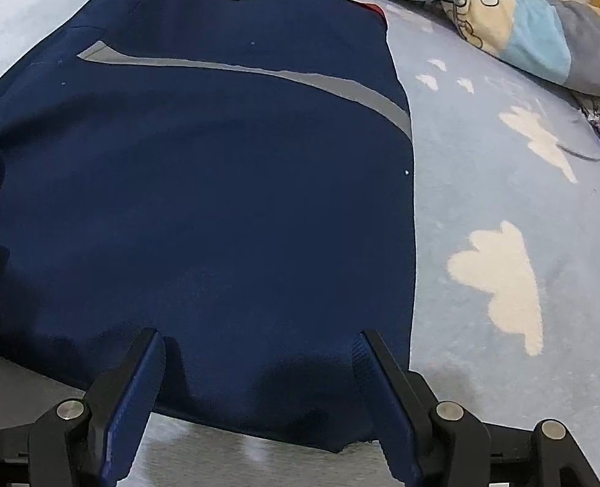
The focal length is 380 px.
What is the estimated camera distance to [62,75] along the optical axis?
0.533 ft

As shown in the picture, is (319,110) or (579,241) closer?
(319,110)

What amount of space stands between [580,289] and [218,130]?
0.304 m

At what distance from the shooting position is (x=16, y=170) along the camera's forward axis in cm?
14.4

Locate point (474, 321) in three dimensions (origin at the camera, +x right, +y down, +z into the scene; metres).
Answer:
(0.105, 0.046, 0.206)

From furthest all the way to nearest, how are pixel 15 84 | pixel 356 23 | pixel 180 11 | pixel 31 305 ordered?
pixel 356 23, pixel 180 11, pixel 15 84, pixel 31 305

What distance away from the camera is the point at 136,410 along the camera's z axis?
7.9 centimetres

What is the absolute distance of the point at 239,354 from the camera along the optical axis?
130 mm

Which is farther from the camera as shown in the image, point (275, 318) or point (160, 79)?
point (160, 79)

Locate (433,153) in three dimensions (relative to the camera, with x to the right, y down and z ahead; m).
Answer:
(0.111, -0.073, 0.292)

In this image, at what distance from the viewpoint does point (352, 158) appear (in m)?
0.190

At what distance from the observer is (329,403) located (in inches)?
5.34

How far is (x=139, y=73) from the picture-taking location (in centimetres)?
18.1

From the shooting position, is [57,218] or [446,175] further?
[446,175]

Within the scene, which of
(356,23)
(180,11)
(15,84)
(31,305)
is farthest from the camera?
(356,23)

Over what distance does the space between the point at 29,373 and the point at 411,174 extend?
0.223 meters

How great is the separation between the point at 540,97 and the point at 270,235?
0.599m

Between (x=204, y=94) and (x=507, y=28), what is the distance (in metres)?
0.620

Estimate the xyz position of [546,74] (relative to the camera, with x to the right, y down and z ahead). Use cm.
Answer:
(46.7, -30.3, 53.9)

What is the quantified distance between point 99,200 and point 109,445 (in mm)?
116

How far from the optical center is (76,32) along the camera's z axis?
184mm

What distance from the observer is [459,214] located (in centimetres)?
25.6

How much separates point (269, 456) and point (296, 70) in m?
0.214
